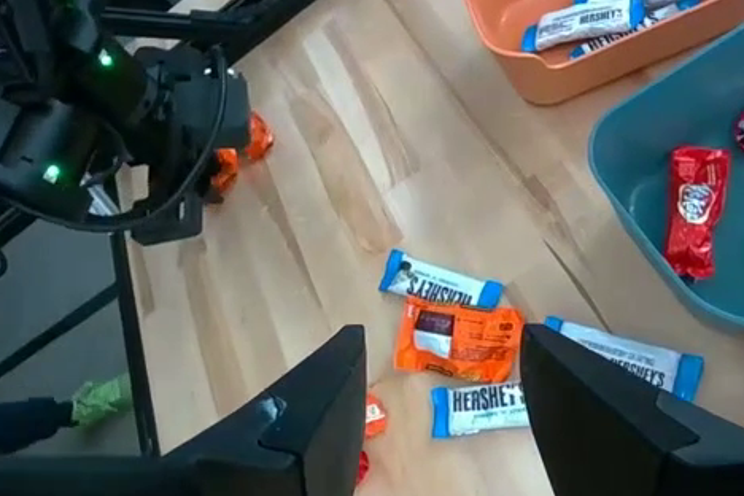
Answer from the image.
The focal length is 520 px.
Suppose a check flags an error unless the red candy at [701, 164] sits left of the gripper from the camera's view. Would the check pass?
no
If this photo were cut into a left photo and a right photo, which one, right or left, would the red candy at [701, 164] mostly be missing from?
left
